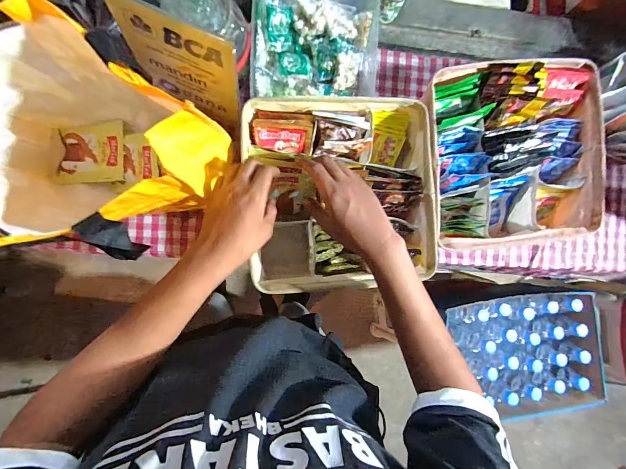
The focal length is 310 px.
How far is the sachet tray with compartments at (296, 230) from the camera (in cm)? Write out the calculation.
Endpoints: (240, 156), (432, 156)
Actual size ≈ 31.2 cm
Size in pixels = 432 − 240 = 192 px
Depth = focal length × actual size ÷ size in pixels = 310 × 31.2 ÷ 192 = 50.4 cm
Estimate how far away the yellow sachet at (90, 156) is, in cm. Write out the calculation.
Endpoints: (57, 168), (123, 168)
Actual size ≈ 10.4 cm
Size in pixels = 123 − 57 = 66 px
Depth = focal length × actual size ÷ size in pixels = 310 × 10.4 ÷ 66 = 48.8 cm
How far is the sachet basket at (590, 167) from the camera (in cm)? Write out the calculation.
Endpoints: (513, 59), (513, 246)
Actual size ≈ 31.1 cm
Size in pixels = 246 − 59 = 187 px
Depth = focal length × actual size ÷ size in pixels = 310 × 31.1 ÷ 187 = 51.6 cm
